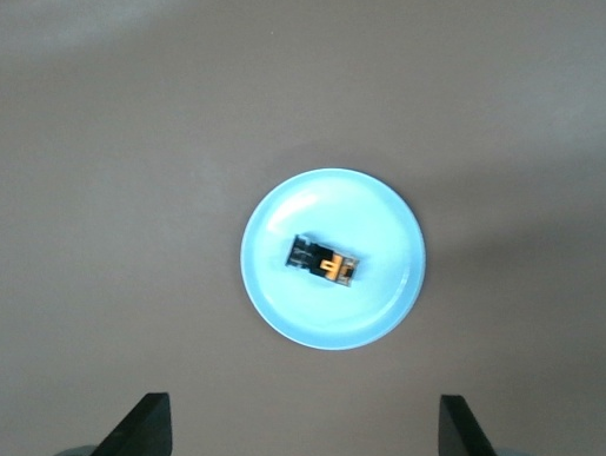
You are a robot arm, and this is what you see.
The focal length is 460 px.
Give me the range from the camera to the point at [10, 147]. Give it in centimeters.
Estimated at 50.8 centimeters.

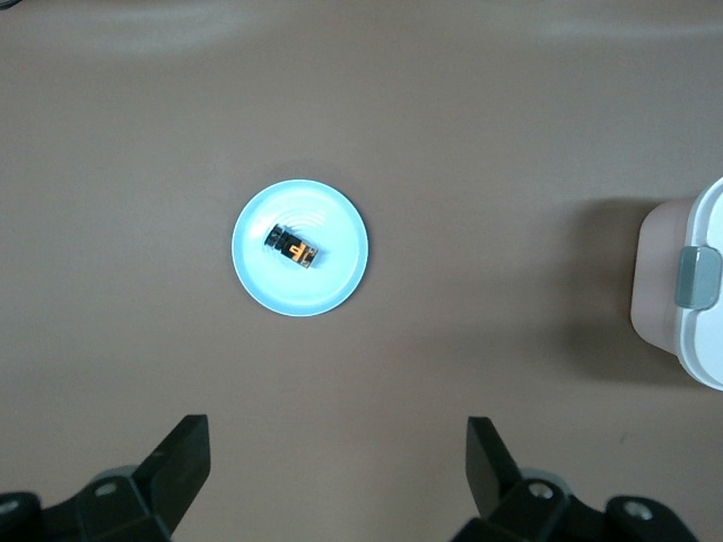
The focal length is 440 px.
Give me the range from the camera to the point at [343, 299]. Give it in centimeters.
Estimated at 61.4 centimeters.

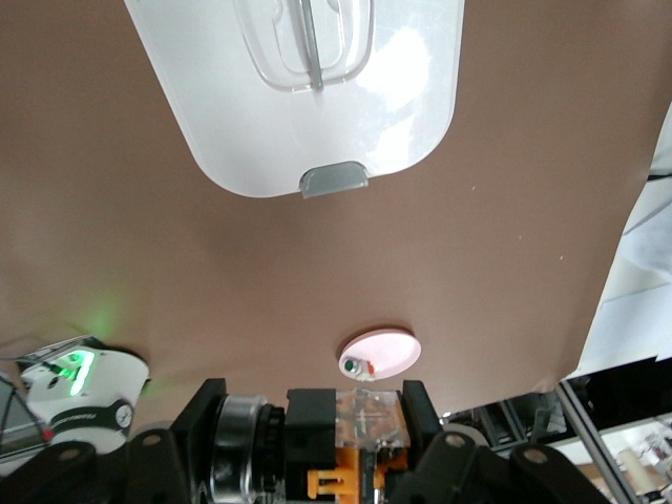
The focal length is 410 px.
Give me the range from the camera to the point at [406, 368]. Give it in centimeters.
Estimated at 97.5 centimeters.

